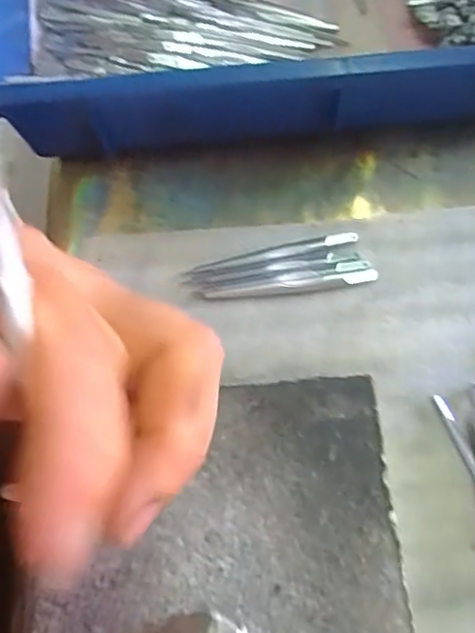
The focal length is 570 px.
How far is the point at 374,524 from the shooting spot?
0.795ft

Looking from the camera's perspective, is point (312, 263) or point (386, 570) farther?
point (312, 263)

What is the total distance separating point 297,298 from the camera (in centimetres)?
34.1

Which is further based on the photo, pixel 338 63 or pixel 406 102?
pixel 406 102

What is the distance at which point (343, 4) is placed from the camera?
41.5cm

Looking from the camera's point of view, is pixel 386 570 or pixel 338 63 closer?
pixel 386 570

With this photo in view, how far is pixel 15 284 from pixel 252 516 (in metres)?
0.170

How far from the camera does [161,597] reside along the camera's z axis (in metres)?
0.243

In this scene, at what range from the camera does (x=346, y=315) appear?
33.2 centimetres

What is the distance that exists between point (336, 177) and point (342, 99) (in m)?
0.055

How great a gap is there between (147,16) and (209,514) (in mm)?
337

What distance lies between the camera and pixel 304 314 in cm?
33.5

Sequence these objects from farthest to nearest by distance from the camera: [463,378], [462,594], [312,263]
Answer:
[312,263] > [463,378] > [462,594]

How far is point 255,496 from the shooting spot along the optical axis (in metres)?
0.252

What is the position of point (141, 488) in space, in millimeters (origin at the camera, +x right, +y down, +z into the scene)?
(-19, 36, 125)

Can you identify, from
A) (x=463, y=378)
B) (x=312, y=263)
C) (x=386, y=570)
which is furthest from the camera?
(x=312, y=263)

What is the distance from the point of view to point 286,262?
0.346 m

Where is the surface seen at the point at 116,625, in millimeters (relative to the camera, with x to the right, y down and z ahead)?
(-46, 122, 241)

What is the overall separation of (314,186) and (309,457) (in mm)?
190

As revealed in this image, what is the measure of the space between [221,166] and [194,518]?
224mm

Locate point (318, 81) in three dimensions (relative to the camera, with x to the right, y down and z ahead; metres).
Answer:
(0.046, -0.132, 0.310)

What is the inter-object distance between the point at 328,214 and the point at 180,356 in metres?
0.248

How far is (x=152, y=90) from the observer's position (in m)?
0.323
